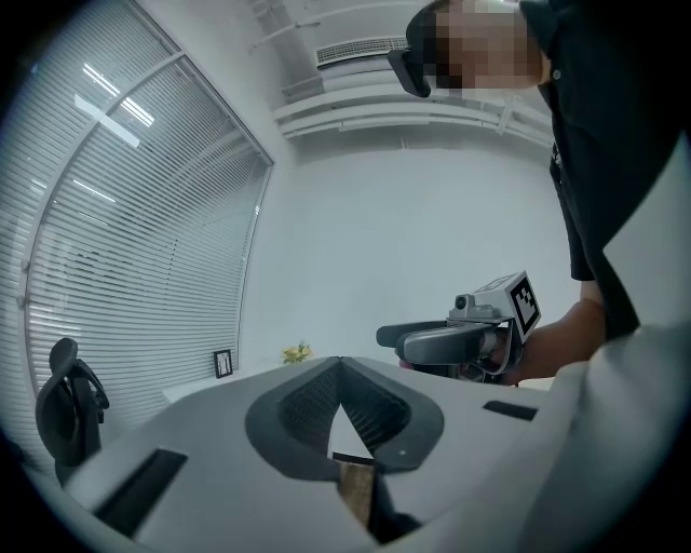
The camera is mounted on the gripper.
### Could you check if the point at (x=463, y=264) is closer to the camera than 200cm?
Yes.

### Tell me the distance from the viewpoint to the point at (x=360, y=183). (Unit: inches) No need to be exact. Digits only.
51

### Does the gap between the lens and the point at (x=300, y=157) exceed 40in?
Yes.

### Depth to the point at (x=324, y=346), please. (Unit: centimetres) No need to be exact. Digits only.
112

